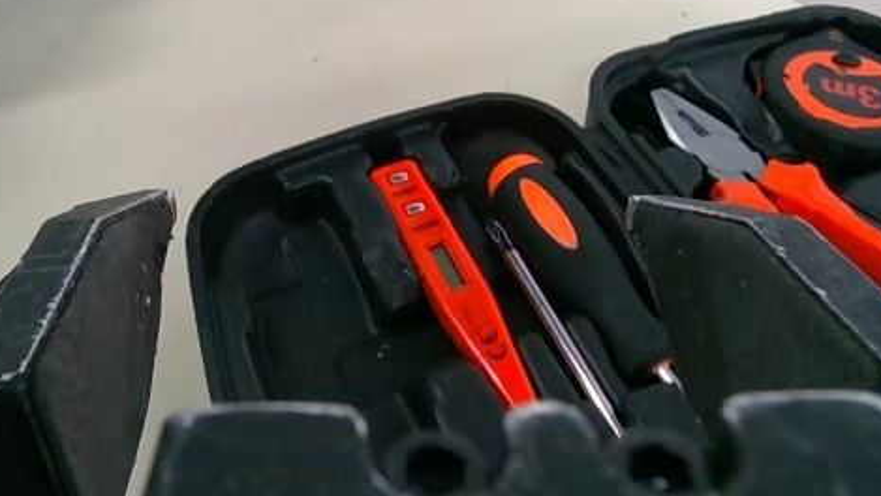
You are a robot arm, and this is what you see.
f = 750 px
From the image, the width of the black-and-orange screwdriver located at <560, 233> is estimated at 1 inch.
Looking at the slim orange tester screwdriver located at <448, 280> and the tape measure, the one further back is the tape measure.
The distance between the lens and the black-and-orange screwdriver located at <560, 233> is 9 inches.
